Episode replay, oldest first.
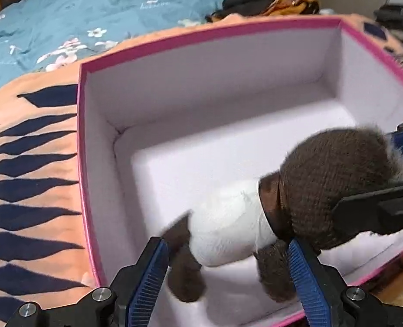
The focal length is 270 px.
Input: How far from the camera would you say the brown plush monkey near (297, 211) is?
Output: 4.2 inches
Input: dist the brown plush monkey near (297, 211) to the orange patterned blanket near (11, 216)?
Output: 12.0 inches
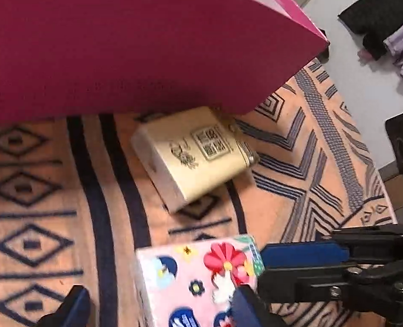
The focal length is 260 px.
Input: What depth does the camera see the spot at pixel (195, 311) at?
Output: 4.2 inches
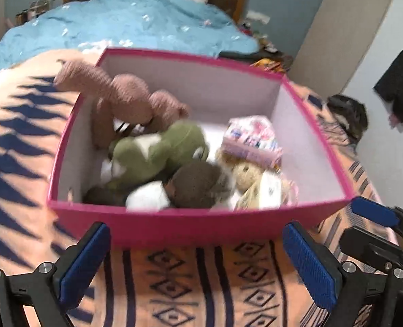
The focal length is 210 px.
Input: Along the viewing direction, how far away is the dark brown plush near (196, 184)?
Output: 8.0 inches
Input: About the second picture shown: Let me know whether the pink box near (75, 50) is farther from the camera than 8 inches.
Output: no
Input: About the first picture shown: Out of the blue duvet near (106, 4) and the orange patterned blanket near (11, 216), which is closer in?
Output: the orange patterned blanket
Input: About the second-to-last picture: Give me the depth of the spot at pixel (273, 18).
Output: 5.3 inches
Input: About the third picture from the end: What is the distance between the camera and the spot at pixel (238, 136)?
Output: 11.4 inches
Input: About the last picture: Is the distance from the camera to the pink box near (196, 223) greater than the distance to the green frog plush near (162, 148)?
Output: no
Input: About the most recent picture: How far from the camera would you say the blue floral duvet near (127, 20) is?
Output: 34.3 inches
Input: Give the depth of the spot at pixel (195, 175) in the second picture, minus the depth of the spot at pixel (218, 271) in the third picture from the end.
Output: -2.2 inches
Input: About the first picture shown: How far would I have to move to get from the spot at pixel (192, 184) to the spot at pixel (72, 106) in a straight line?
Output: 9.0 inches
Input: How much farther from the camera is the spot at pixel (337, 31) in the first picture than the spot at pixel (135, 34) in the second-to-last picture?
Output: 5.7 inches
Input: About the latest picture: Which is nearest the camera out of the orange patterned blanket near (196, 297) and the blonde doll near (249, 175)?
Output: the orange patterned blanket
